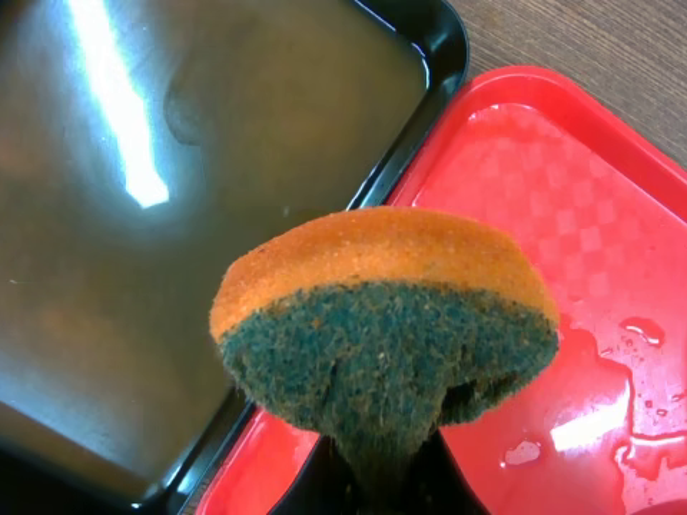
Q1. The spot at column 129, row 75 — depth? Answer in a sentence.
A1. By my estimate, the spot at column 129, row 75 is 21.4 cm from the camera.

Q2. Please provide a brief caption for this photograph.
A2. Gripper holding a sponge above trays

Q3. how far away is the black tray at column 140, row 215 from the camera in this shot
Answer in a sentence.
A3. From where the picture was taken, the black tray at column 140, row 215 is about 21.7 cm away.

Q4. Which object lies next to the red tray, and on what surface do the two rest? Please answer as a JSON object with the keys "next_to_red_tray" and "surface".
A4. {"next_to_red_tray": "black tray", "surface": "brown wood-grain surface"}

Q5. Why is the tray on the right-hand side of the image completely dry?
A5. The tray on the right is not dry, as droplets and puddles of liquid are visible on it.

